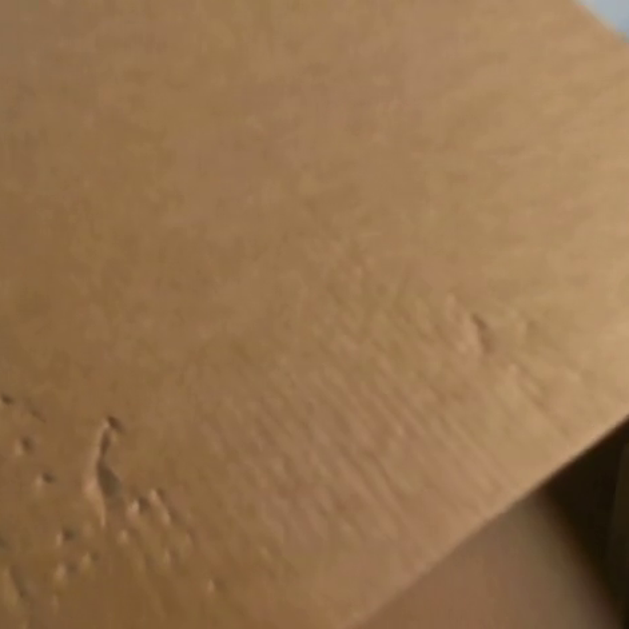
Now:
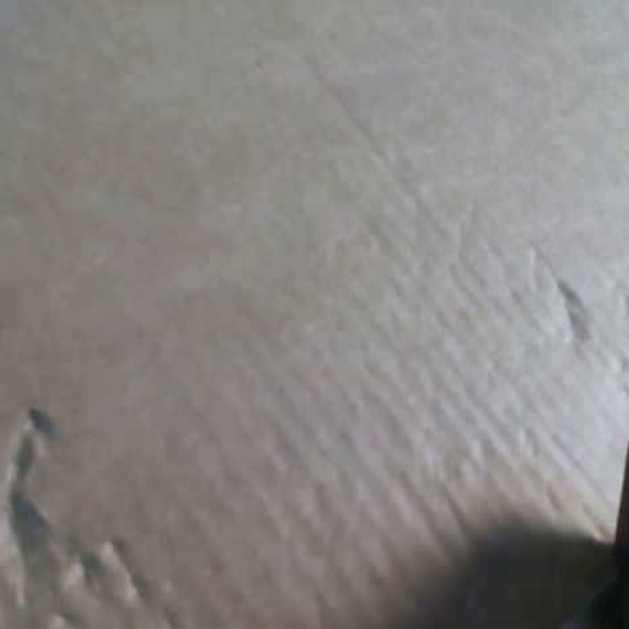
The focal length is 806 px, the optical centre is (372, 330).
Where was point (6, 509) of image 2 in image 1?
[94, 473]
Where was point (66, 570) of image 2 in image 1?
[128, 506]
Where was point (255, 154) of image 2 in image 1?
[248, 250]
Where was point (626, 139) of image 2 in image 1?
[536, 207]
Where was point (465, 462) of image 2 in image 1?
[390, 439]
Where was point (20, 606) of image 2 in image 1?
[102, 526]
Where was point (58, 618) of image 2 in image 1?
[123, 532]
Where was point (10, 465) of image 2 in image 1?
[96, 448]
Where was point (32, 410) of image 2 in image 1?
[109, 417]
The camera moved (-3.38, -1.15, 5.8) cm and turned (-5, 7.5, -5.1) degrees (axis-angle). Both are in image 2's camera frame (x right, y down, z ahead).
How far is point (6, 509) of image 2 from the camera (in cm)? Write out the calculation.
Match in image 1: (94, 473)
Lens distortion: small
Corrected for the turn = (94, 473) rotated by (5, -7.5, 5.1) degrees = (-36, 376)
Parallax in y = 376 - 509 = -133 px
Pixels from centre = 376 - 330 = 46 px
Depth = (focal length · move down - pixels from centre · move ahead) / parallax = (806 · (-1.15) - 46 · 5.8) / (-133) = (-926.9 - 266.8) / (-133) = -1193.7 / (-133) = 9.0 cm
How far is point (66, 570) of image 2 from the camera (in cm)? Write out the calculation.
Match in image 1: (128, 506)
Lens distortion: small
Corrected for the turn = (128, 506) rotated by (5, -7.5, 5.1) degrees = (0, 413)
Parallax in y = 413 - 570 = -157 px
Pixels from centre = 413 - 330 = 83 px
Depth = (focal length · move down - pixels from centre · move ahead) / parallax = (806 · (-1.15) - 83 · 5.8) / (-157) = (-926.9 - 481.4) / (-157) = -1408.3 / (-157) = 9.0 cm
